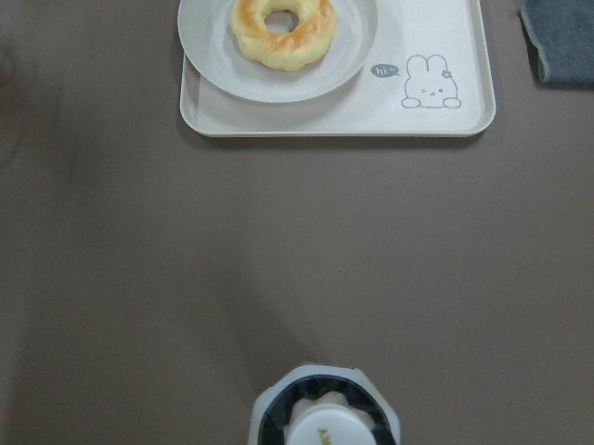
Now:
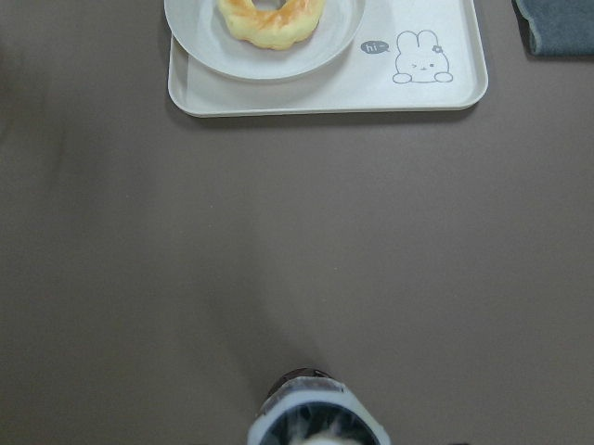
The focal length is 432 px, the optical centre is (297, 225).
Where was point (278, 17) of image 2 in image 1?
[291, 40]
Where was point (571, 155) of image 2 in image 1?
[575, 184]
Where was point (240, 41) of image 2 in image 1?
[252, 61]
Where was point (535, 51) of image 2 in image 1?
[544, 79]
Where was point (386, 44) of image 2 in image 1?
[396, 68]
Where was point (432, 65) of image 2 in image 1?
[440, 90]
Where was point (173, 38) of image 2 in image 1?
[185, 57]
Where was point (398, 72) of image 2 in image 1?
[407, 97]
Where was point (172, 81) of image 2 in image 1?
[183, 100]
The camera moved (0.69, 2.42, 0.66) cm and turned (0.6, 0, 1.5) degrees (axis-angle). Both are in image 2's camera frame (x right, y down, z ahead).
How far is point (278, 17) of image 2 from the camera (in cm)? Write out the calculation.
Match in image 1: (291, 40)
Lens distortion: small
Without the rotation = (291, 40) rotated by (-0.6, 0, -1.5) degrees = (286, 46)
Parallax in y = 46 - 17 = 29 px
Pixels from centre = 46 - 225 = -179 px
Depth = (focal length · move down - pixels from centre · move ahead) / parallax = (432 · 2.42 - (-179) · 0.66) / 29 = (1045.44 - (-118.14)) / 29 = 1163.58 / 29 = 40.1 cm
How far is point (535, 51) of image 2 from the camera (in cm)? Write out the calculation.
Match in image 1: (544, 79)
Lens distortion: small
Without the rotation = (544, 79) rotated by (-0.6, 0, -1.5) degrees = (539, 78)
Parallax in y = 78 - 51 = 27 px
Pixels from centre = 78 - 225 = -147 px
Depth = (focal length · move down - pixels from centre · move ahead) / parallax = (432 · 2.42 - (-147) · 0.66) / 27 = (1045.44 - (-97.02)) / 27 = 1142.46 / 27 = 42.3 cm
